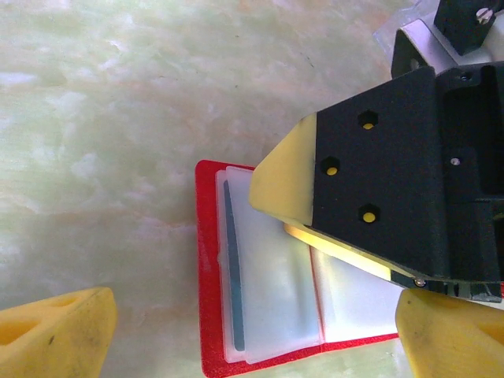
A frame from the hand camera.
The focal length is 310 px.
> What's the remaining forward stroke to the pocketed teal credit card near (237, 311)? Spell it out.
thirty-six millimetres
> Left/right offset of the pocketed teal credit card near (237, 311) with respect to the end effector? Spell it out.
left nine millimetres
